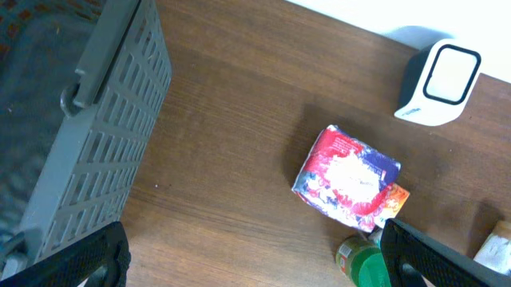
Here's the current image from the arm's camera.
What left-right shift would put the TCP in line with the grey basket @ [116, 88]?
Left: 11.3cm
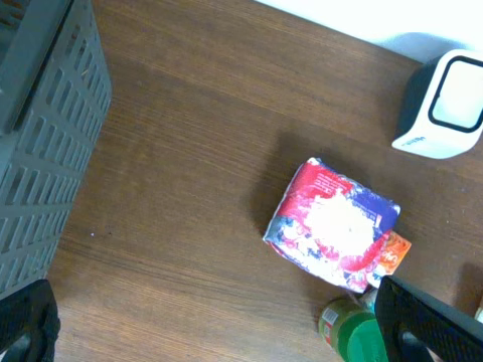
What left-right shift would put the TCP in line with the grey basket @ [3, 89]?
Left: 11.8cm
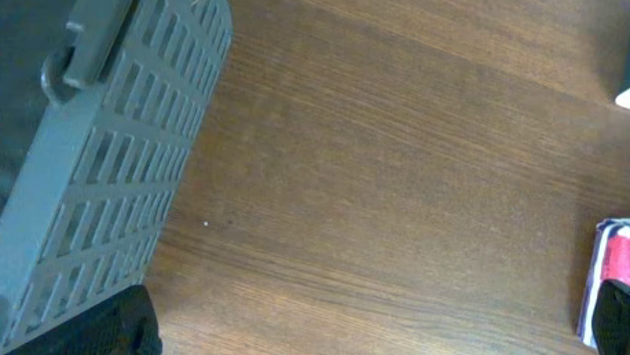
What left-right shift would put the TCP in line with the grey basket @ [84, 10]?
Left: 11.2cm
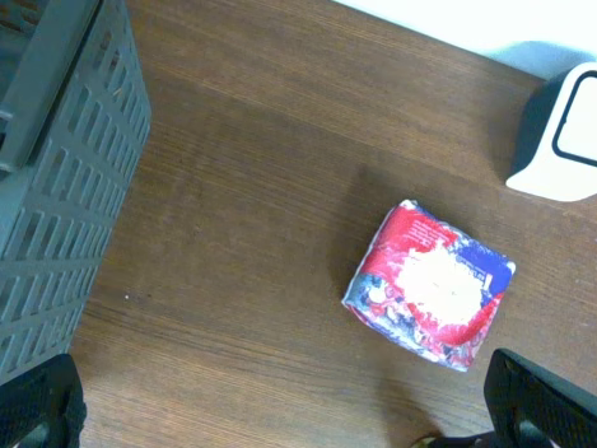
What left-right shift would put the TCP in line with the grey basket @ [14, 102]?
Left: 11.1cm
